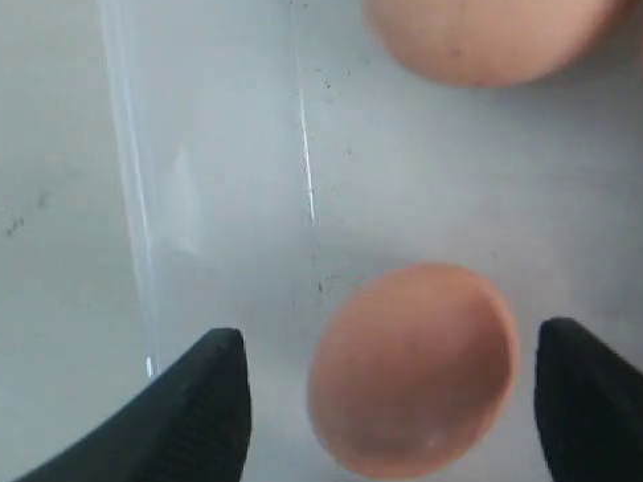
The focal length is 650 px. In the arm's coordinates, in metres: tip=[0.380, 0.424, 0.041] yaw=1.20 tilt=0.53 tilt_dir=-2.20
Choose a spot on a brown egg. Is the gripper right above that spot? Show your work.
Brown egg: pixel (410, 368)
Where the gripper would land: (432, 334)
Error right in the image: about -0.002 m
Error up in the image: about -0.007 m
Image right, in the arm's axes = (cos(yaw), sin(yaw)) = (cos(1.20), sin(1.20)) = (0.362, 0.932)
Image up, in the arm's axes = (-sin(yaw), cos(yaw)) = (-0.932, 0.362)
Move = error right * image right + error up * image up = -0.002 * (0.362, 0.932) + (-0.007) * (-0.932, 0.362) = (0.006, -0.004) m
Goal = tip + move = (0.380, 0.424) + (0.006, -0.004) = (0.386, 0.420) m
Length of the move = sqrt(0.006^2 + (-0.004)^2) = 0.007 m
Lined up (within 0.02 m)? 0.007 < 0.02, so yes
